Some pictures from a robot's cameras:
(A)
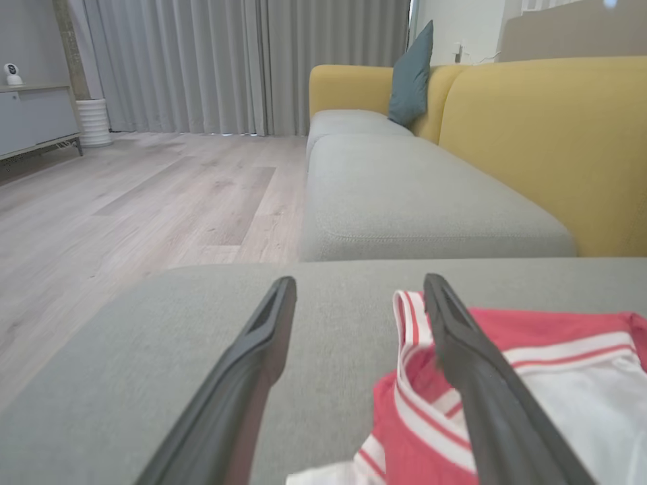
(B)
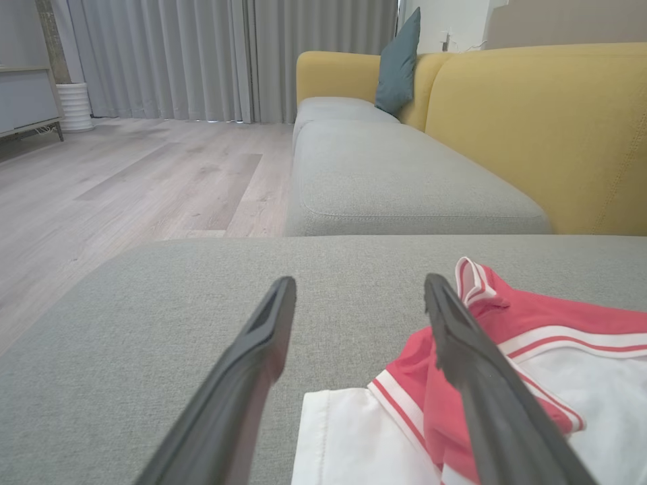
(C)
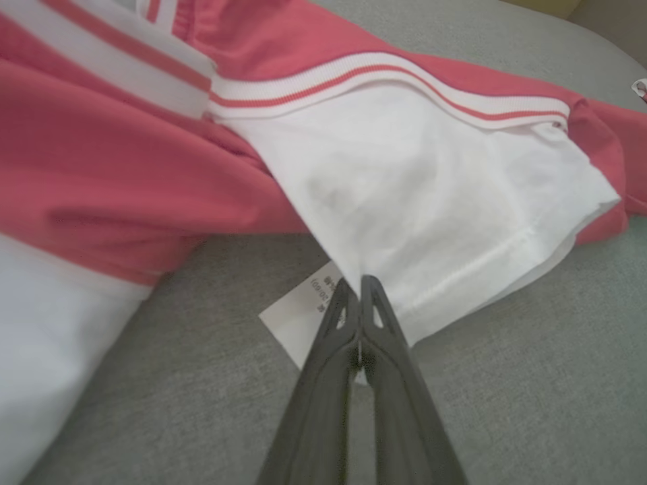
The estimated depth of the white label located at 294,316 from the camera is 0.12 m.
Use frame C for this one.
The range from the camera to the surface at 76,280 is 0.08 m.
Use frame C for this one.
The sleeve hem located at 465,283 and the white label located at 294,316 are 0.06 m apart.
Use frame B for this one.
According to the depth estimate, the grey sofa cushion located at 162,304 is 0.33 m from the camera.
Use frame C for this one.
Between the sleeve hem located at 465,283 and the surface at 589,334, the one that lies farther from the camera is the surface at 589,334.
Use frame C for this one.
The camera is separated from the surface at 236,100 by 0.12 m.
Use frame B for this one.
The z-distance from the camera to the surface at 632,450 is 0.16 m.
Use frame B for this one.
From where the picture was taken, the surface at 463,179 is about 0.75 m away.
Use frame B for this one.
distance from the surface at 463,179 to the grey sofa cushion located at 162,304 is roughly 0.67 m
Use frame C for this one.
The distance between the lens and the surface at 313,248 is 0.14 m.
